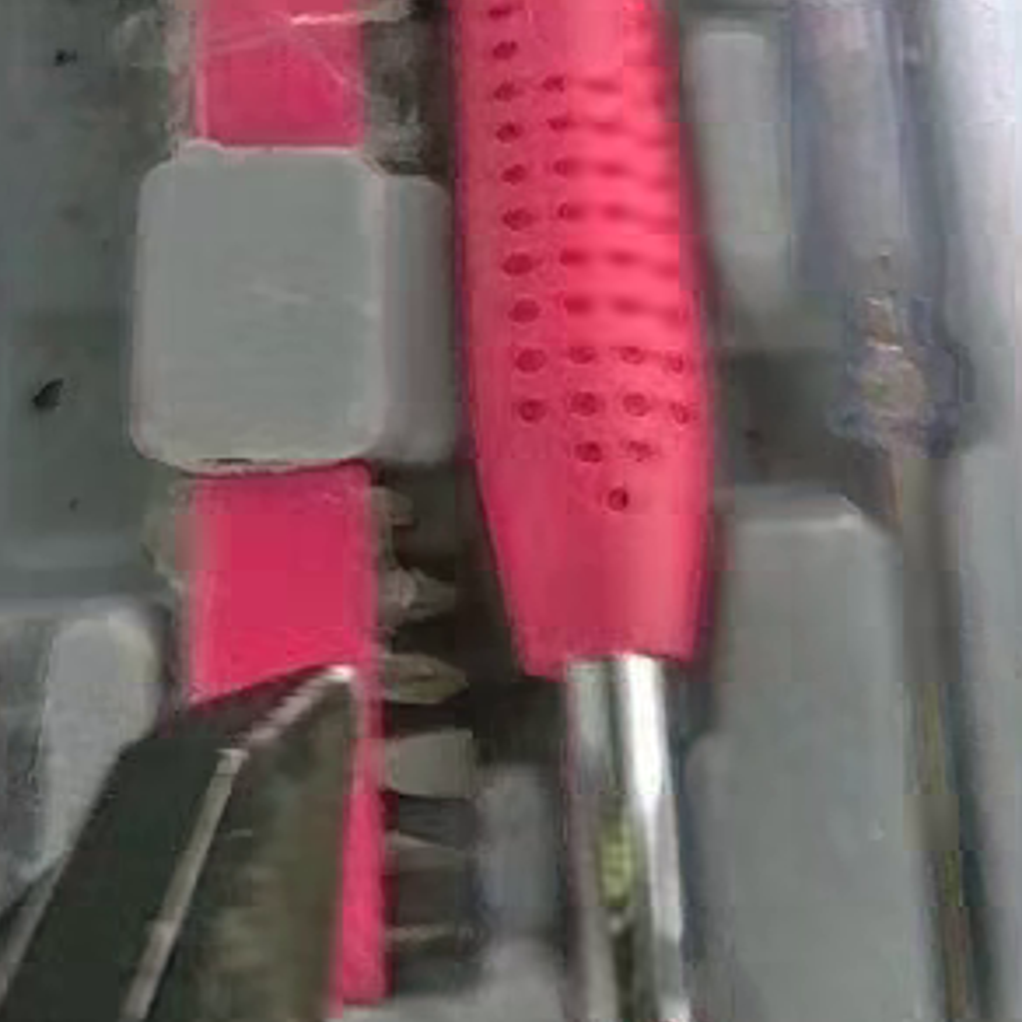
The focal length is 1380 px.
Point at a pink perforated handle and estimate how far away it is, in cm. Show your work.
Location: (586, 362)
Opposite edges: (458, 234), (688, 215)
Span in pixels = sqrt((688 - 458)**2 + (234 - 215)**2) = 231 px
Real span ~ 2.2 cm
Depth = focal length * real span / span in pixels = 1380 * 2.2 / 231 = 13.1 cm
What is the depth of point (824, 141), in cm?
13.6
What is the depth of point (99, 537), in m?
0.129
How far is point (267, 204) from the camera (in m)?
0.125
